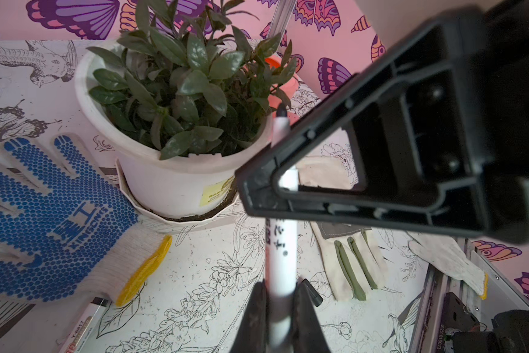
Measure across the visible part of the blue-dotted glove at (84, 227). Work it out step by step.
Physical size ≈ 16.9 cm
Endpoints: (84, 144), (84, 293)
Size in the image = 293 - 144 = 149 px
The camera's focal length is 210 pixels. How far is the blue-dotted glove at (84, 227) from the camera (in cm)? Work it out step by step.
Depth = focal length · physical size / size in the image = 210 · 16.9 / 149 = 23.8 cm
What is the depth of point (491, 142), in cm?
6.5
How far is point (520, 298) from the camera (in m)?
0.48
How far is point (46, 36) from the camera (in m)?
0.33
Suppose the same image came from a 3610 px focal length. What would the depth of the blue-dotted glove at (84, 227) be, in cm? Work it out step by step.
Depth = focal length · physical size / size in the image = 3610 · 16.9 / 149 = 409.5 cm
